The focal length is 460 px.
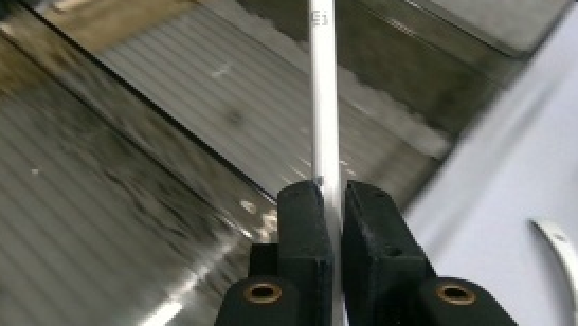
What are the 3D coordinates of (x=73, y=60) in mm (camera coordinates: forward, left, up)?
(233, 108, 51)

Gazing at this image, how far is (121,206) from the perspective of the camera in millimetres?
258

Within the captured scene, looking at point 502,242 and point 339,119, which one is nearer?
point 502,242

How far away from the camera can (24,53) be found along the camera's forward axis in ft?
0.728

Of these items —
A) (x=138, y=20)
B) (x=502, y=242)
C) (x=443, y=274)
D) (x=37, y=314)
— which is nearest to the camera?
(x=37, y=314)

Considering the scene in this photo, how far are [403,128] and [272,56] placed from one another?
117 mm

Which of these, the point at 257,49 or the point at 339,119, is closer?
the point at 339,119

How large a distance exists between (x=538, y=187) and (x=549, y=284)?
7.7 centimetres

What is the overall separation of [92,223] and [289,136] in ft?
0.446

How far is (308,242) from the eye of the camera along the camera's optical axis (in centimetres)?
8.3

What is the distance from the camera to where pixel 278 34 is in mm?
376

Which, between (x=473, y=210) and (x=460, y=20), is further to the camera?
(x=460, y=20)

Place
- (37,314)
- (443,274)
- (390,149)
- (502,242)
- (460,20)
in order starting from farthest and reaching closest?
(460,20) > (390,149) > (502,242) > (443,274) > (37,314)

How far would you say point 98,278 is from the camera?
0.233 metres

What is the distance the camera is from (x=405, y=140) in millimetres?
325

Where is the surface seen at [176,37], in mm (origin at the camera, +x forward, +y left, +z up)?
(364, 87, 98)

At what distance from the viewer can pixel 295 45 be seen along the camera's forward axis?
0.370 m

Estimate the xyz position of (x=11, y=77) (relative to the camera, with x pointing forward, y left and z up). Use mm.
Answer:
(260, 156, 48)

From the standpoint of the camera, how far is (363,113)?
338 mm

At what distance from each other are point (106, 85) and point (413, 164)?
19.9cm

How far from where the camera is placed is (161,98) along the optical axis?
1.065ft

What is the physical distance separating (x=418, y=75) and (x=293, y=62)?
102 millimetres

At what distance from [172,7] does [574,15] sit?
0.398 meters
